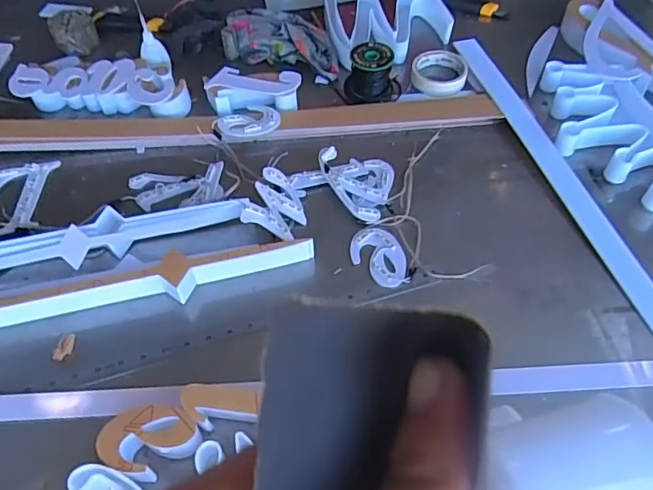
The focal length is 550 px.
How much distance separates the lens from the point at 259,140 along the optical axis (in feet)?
2.83

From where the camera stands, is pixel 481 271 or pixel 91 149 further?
pixel 91 149

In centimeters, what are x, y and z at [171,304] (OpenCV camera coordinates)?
(-19.7, 7.5, 69.5)

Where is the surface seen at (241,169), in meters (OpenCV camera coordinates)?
(-0.129, -0.114, 0.826)

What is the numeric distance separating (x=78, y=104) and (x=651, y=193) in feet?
2.94

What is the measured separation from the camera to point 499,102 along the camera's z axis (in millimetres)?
881

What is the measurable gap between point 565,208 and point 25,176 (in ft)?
2.57

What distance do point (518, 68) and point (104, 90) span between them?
2.293 ft

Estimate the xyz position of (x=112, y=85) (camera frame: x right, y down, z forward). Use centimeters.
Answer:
(-34.1, -25.5, 87.5)

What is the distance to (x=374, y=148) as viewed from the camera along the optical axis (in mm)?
837

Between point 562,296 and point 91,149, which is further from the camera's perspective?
point 91,149

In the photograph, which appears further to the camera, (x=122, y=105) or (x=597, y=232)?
(x=122, y=105)

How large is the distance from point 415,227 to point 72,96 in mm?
577

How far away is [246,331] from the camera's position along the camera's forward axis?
64.7 cm

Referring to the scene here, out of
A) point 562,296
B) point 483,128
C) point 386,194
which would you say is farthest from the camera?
point 483,128

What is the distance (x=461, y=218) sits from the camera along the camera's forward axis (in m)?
0.76

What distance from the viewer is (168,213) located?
72.4cm

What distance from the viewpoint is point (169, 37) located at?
39.75 inches

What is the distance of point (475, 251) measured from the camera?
0.73m

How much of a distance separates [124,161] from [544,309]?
0.63 metres

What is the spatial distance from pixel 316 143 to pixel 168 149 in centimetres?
23.0

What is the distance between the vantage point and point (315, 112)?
905 millimetres

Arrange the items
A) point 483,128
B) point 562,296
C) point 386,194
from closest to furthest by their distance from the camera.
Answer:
point 562,296, point 386,194, point 483,128
